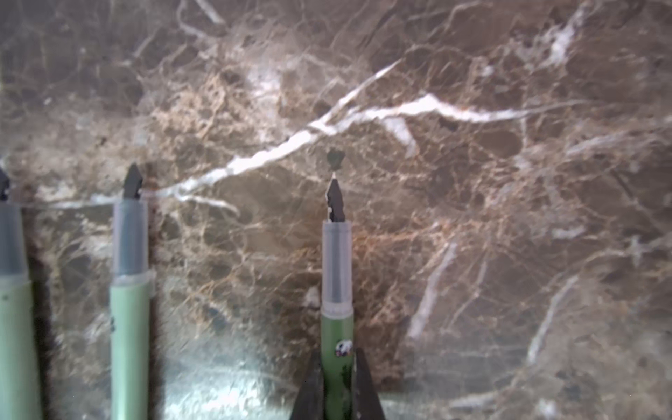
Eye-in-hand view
pre-approach fingertip alignment for the uncapped dark green pen near <337, 327>: 0 cm to the left, 2 cm up
